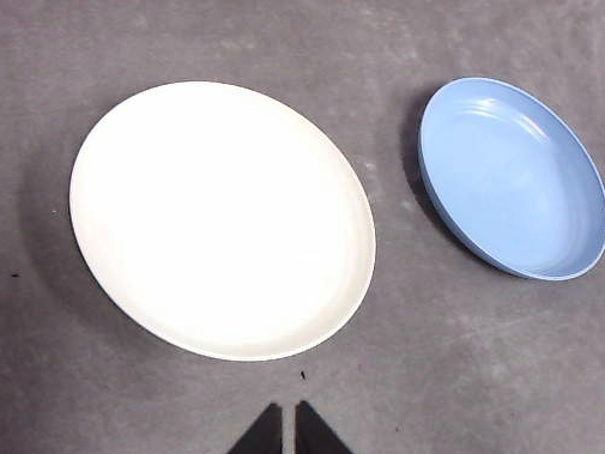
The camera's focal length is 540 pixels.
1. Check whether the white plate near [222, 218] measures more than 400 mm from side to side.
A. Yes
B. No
B. No
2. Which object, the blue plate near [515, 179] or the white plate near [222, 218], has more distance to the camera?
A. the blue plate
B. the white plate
A. the blue plate
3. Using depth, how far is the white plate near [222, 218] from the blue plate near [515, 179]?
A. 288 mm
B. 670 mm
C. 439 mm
A. 288 mm
